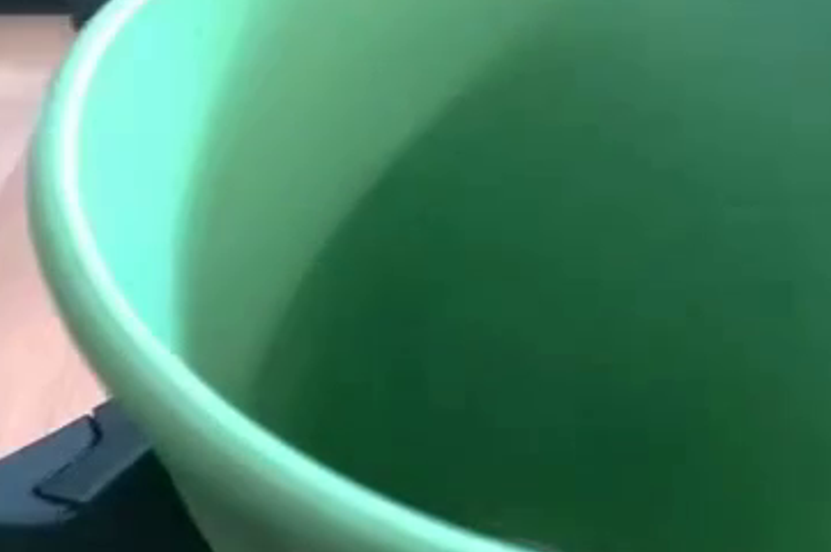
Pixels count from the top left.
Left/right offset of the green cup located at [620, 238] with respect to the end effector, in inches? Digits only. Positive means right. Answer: +0.4
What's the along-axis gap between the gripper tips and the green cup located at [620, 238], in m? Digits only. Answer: 0.012
